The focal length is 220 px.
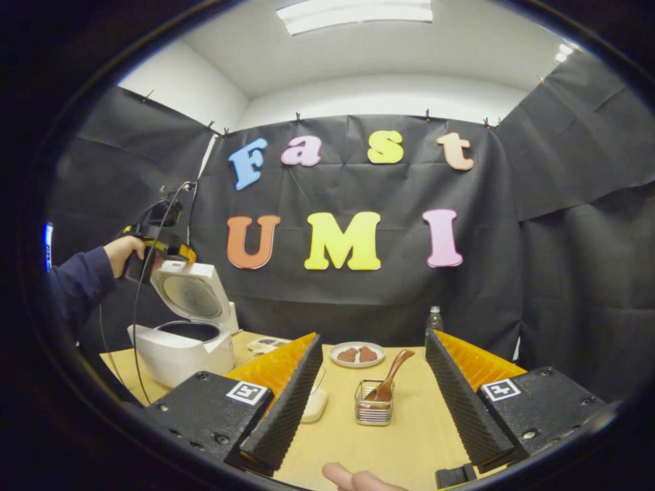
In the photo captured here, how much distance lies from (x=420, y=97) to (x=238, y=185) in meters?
1.585

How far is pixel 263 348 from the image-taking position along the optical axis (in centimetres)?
72.3

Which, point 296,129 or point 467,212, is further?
point 296,129

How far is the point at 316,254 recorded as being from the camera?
104.0 cm

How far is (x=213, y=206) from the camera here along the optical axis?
117.9cm

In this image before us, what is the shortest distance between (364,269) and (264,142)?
3.551 ft

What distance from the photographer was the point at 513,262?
2.436 ft

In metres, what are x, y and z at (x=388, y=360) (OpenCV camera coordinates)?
(0.188, 0.446, 0.623)

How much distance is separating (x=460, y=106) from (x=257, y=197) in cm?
164.7

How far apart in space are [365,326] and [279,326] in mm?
422

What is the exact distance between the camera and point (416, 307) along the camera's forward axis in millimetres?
862

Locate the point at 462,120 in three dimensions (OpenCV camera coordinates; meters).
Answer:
(0.831, -0.969, 1.004)

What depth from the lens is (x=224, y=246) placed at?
3.654 feet

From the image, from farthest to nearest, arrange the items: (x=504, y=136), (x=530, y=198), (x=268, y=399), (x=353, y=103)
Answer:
(x=353, y=103)
(x=504, y=136)
(x=530, y=198)
(x=268, y=399)

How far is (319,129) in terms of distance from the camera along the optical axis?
1.170 m

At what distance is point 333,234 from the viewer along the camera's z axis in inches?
41.15

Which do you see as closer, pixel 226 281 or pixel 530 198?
pixel 530 198

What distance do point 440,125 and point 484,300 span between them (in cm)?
117.7

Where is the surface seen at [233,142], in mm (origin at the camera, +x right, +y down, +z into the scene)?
(-701, -802, 1272)

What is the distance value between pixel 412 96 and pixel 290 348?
200.2cm

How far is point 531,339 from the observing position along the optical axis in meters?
0.551

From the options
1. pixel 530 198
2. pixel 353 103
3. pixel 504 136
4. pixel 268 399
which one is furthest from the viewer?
pixel 353 103

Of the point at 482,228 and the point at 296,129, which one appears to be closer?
the point at 482,228
